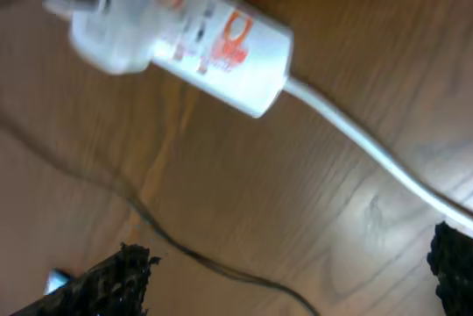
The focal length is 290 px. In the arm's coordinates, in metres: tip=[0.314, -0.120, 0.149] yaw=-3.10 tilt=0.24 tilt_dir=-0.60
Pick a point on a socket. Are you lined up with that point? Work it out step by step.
Socket: at (202, 44)
Spot straight below the gripper: (314, 145)
Offset right in the image ≈ -0.084 m
Offset up in the image ≈ 0.082 m
Image right, in the arm's axes = (cos(yaw), sin(yaw)) = (cos(-3.10), sin(-3.10)) = (-0.999, -0.042)
Image up, in the arm's axes = (-sin(yaw), cos(yaw)) = (0.042, -0.999)
Move = offset right × image right + offset up × image up = -0.084 × (-0.999, -0.042) + 0.082 × (0.042, -0.999) = (0.087, -0.078) m
Goal = tip + move = (0.314, -0.120) + (0.087, -0.078) = (0.401, -0.198) m
Distance to move = √(0.087² + (-0.078)²) = 0.117 m
Lined up (within 0.02 m)? 0.117 ≥ 0.02, so no
